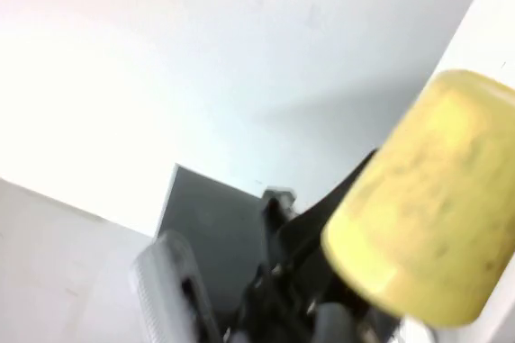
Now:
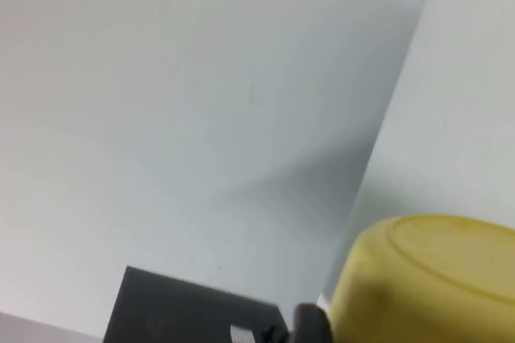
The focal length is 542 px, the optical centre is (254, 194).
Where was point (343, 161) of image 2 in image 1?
[397, 89]
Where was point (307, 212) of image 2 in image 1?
[354, 137]
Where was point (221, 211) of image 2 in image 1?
[270, 128]
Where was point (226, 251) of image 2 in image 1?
[271, 168]
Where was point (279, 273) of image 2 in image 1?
[320, 194]
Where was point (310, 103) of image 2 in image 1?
[370, 26]
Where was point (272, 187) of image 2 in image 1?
[322, 109]
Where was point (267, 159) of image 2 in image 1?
[321, 81]
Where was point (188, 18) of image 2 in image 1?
out of view
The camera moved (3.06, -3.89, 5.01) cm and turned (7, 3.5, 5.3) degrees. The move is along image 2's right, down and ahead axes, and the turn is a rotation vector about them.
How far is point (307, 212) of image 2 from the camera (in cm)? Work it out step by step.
Same point in image 1: (354, 137)
Lens distortion: small
With the camera's turn undone = (354, 137) rotated by (-7, -3.5, -5.3) degrees = (317, 196)
Disparity in y = 196 - 212 = -16 px
Pixels from centre = 196 - 194 = 2 px
Depth = (focal length × move down - pixels from centre × move ahead) / disparity = (542 × (-3.89) - 2 × 5.01) / (-16) = (-2108.38 - 10.02) / (-16) = -2118.4 / (-16) = 132.4 cm
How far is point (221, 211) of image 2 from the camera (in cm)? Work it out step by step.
Same point in image 1: (270, 128)
Lens distortion: small
With the camera's turn undone = (270, 128) rotated by (-7, -3.5, -5.3) degrees = (234, 195)
Disparity in y = 195 - 211 = -16 px
Pixels from centre = 195 - 194 = 1 px
Depth = (focal length × move down - pixels from centre × move ahead) / disparity = (542 × (-3.89) - 1 × 5.01) / (-16) = (-2108.38 - 5.01) / (-16) = -2113.39 / (-16) = 132.1 cm
